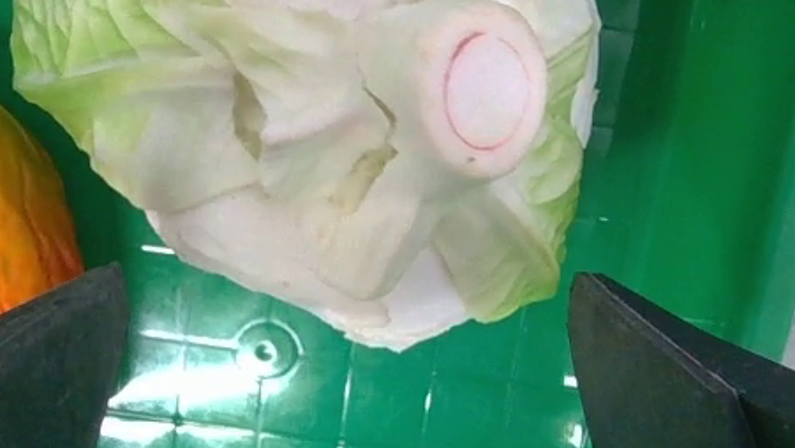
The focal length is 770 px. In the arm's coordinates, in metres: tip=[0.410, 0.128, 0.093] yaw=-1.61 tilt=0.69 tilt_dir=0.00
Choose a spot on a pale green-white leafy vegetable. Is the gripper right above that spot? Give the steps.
Pale green-white leafy vegetable: pixel (304, 53)
Spot straight below the gripper: (347, 286)
Gap right in the image ~ -0.008 m
Gap up in the image ~ 0.046 m
Image right, in the arm's axes = (cos(yaw), sin(yaw)) = (cos(-1.61), sin(-1.61)) = (-0.039, -0.999)
Image up, in the arm's axes = (-sin(yaw), cos(yaw)) = (0.999, -0.039)
Move = gap right * image right + gap up * image up = -0.008 * (-0.039, -0.999) + 0.046 * (0.999, -0.039) = (0.046, 0.006) m
New position = tip + move = (0.410, 0.128) + (0.046, 0.006) = (0.456, 0.134) m
Length of the move = sqrt(0.046**2 + 0.006**2) = 0.046 m
Lined up (within 0.02 m)? 0.046 >= 0.02, so no
